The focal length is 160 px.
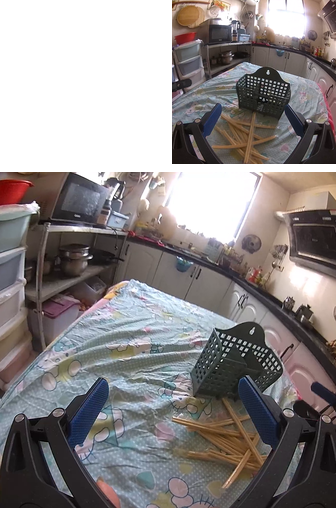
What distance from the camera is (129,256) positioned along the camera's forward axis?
153.0 cm

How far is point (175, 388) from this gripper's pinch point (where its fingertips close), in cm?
18.6

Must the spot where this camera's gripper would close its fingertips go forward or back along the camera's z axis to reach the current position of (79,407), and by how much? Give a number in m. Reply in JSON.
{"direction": "back", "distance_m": 0.060}

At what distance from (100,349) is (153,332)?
16.3 centimetres

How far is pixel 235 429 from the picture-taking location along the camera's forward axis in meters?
0.259

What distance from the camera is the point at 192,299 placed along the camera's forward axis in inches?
69.84

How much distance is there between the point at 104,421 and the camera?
20.1 centimetres

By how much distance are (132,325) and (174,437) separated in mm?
302

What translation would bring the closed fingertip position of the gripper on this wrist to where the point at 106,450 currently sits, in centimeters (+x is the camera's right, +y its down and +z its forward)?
(-8.7, 11.9, 3.6)

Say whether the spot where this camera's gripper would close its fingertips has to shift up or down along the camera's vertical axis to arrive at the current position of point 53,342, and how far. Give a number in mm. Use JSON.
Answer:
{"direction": "up", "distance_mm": 25}

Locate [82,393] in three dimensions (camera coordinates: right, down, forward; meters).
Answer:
(-0.138, 0.086, 0.221)

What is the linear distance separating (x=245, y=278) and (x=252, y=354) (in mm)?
1945

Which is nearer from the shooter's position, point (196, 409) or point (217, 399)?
point (196, 409)

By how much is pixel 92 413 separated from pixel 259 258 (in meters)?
2.561

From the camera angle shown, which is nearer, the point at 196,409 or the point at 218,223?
the point at 196,409

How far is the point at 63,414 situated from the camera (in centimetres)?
6.2

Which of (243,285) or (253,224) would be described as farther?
(253,224)

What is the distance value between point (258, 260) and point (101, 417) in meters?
2.531

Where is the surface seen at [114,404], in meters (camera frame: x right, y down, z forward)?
(-0.086, 0.103, 0.230)

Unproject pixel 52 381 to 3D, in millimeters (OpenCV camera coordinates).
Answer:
(-195, 70, 212)

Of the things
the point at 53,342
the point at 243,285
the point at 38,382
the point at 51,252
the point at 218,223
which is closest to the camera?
the point at 38,382

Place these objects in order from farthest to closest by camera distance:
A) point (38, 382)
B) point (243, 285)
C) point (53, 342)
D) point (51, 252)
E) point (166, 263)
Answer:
point (166, 263) > point (243, 285) > point (51, 252) > point (53, 342) > point (38, 382)

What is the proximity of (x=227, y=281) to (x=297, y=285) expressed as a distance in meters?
0.814

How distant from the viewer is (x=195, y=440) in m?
0.225

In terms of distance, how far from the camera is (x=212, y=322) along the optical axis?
0.631 m

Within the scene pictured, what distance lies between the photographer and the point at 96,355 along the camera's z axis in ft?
0.959

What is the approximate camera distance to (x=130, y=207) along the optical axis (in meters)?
1.369
